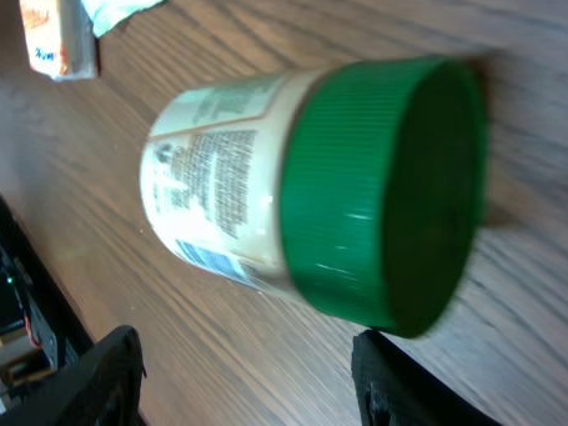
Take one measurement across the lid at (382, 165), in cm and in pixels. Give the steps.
Actual size ≈ 5.4 cm
Endpoints: (372, 325), (390, 62)
Size in pixels = √((390 - 372)² + (325 - 62)²) = 264 px
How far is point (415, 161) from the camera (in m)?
0.077
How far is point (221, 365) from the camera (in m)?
0.245
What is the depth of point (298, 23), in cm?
14.7
